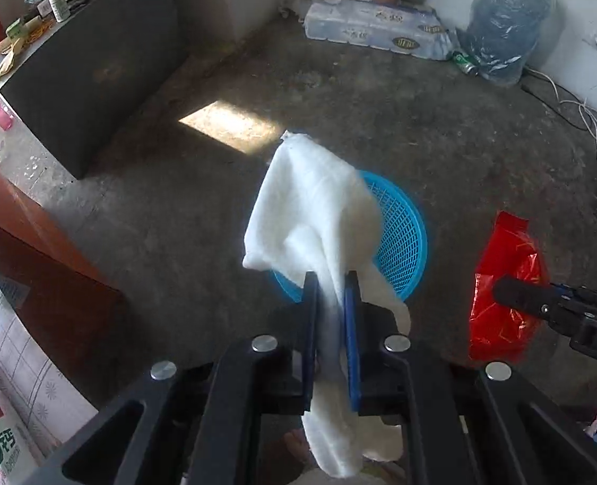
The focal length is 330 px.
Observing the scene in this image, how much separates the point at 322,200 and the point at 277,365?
0.069 metres

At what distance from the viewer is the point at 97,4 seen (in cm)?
51.8

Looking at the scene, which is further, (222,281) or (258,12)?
(258,12)

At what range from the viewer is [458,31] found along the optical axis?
37.03 inches

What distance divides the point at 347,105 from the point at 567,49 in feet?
3.147

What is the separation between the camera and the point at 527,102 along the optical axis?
2.877 feet

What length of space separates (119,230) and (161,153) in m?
0.236

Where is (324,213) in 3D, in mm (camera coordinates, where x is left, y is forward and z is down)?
(-10, 125, -11)

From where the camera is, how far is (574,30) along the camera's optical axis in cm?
68.2

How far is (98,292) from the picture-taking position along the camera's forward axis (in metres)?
0.606

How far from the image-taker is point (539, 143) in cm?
81.9

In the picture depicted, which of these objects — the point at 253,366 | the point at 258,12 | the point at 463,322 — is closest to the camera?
the point at 253,366

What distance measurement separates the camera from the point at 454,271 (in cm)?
69.6

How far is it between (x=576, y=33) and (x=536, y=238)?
85.3 centimetres

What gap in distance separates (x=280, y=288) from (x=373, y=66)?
0.744 m

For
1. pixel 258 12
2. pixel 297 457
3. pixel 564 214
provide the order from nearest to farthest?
pixel 297 457, pixel 564 214, pixel 258 12

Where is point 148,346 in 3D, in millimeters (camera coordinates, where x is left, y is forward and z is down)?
(338, 656, 240)

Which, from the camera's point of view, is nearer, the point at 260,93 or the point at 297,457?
the point at 297,457

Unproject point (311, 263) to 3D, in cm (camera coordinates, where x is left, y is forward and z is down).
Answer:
(-0.5, 12.2, 0.8)

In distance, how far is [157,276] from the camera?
2.319 ft

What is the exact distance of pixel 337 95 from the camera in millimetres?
871

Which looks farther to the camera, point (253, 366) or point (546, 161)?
point (546, 161)

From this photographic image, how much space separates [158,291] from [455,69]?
3.715 feet
